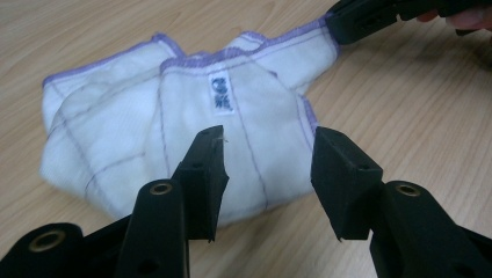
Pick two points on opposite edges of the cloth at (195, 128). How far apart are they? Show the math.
True size ≈ 15.9 cm
Edges: (46, 143), (315, 117)
Apparent size = sqrt((315 - 46)^2 + (143 - 117)^2) = 270 px
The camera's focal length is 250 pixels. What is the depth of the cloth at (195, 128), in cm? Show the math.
Depth = focal length * true size / apparent size = 250 * 15.9 / 270 = 14.7 cm
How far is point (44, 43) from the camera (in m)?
0.234
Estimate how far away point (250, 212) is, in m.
0.126
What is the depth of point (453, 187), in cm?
14.2
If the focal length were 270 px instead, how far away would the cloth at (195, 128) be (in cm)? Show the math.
Depth = focal length * true size / apparent size = 270 * 15.9 / 270 = 15.9 cm
